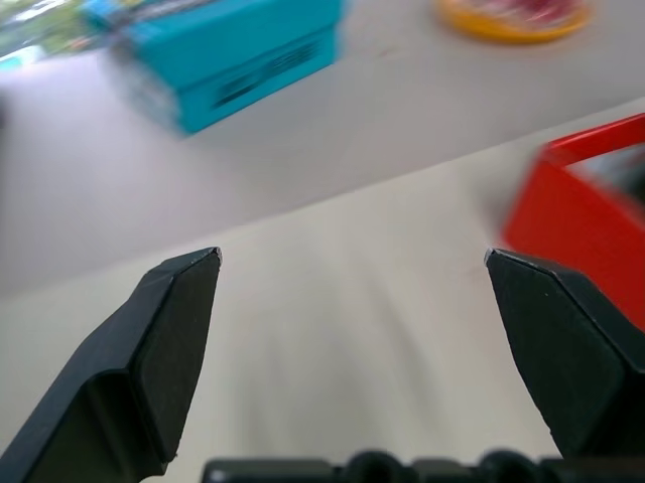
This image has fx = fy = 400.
Q: Give the depth of the spot at pixel (541, 392) relative to the camera. Give it in mm. Just the number.
A: 77
Q: Give the depth of the spot at pixel (365, 350) relative to the camera. Give it in mm. Just the number.
A: 231
Q: Give the depth of the spot at pixel (117, 319) relative to the camera. Give it in mm. Just the number.
A: 67
Q: Give the depth of the spot at pixel (153, 442) relative to the camera. Give it in mm. Just the number.
A: 65
Q: Give the depth of the spot at pixel (500, 303) relative to the camera. Give it in mm. Just the number.
A: 97
Q: Give the depth of the spot at pixel (223, 72) relative to the camera. Give it in mm. Just the number.
A: 369
Q: how far is the spot at pixel (581, 384) from the spot at pixel (117, 319) in real life
Give it in mm. Just the number.
A: 79
